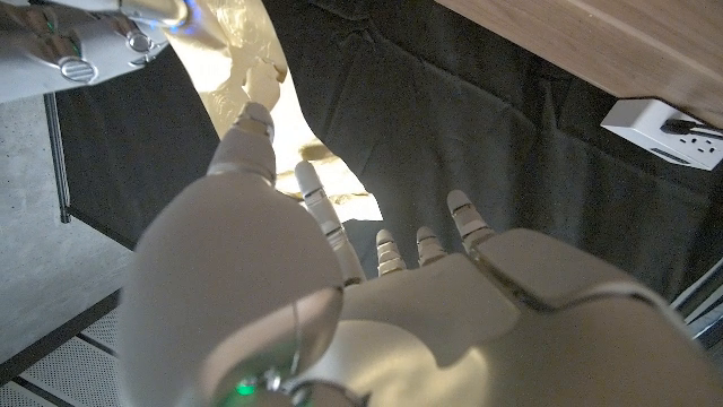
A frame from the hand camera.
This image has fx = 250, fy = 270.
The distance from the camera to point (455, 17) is 46.5 centimetres.
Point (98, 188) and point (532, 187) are 113.1 centimetres apart.
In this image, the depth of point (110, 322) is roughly 121.1 centimetres.
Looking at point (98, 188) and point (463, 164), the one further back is point (98, 188).
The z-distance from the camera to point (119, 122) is 64.8 centimetres.
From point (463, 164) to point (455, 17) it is 25.0 centimetres.
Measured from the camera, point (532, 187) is 51.3 centimetres away.
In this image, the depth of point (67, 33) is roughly 12.7 centimetres.
